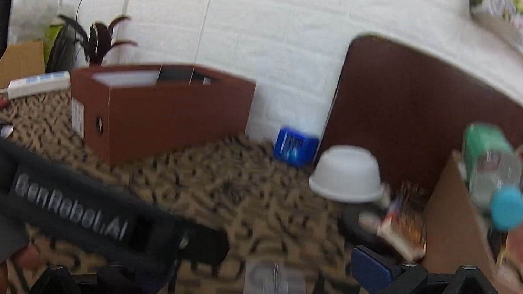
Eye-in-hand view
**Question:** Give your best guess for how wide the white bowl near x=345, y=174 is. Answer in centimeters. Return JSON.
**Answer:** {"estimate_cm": 9.8}

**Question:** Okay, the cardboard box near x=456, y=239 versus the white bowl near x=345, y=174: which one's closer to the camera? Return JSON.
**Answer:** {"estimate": "cardboard box"}

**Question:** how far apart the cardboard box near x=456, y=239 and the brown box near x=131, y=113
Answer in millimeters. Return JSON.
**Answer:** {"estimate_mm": 383}

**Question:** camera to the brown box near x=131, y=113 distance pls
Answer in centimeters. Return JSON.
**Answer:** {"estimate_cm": 30.8}

